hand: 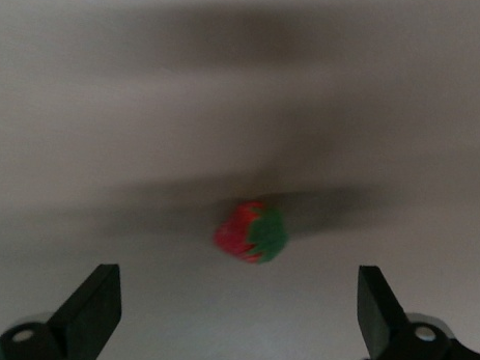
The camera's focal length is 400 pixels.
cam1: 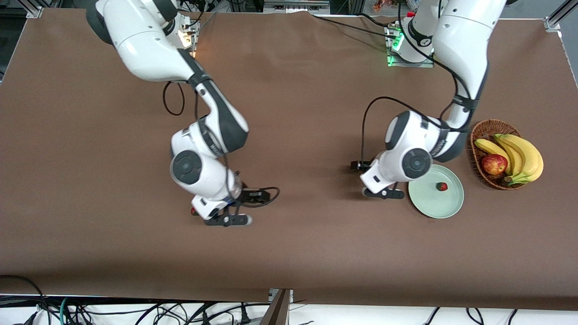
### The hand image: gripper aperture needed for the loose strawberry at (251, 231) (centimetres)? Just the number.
3.2

